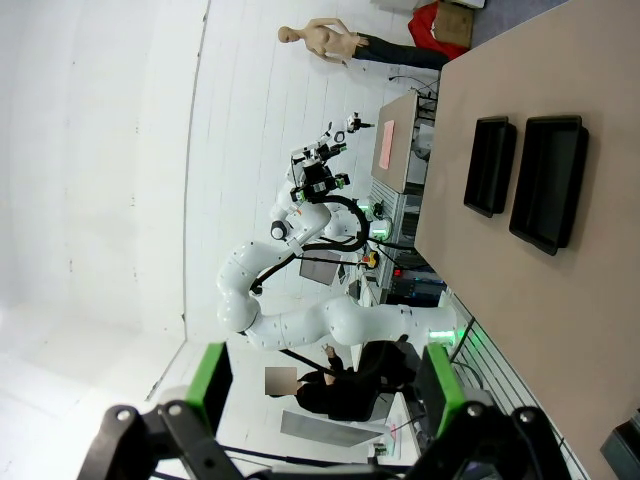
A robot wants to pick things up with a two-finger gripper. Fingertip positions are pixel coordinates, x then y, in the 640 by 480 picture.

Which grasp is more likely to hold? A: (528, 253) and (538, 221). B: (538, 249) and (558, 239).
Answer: A

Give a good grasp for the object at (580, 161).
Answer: [[541, 262], [551, 224]]

